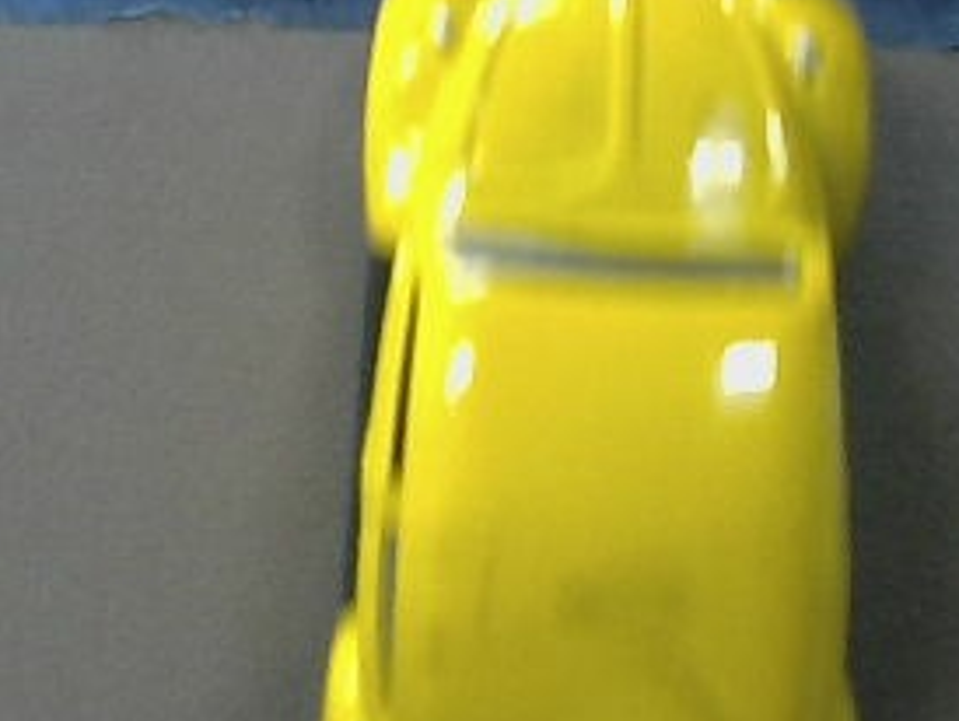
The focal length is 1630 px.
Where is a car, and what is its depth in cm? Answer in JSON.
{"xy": [607, 453], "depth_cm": 12.8}
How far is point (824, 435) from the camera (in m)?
0.130
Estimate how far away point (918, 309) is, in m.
0.167
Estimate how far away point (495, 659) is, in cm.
12.7
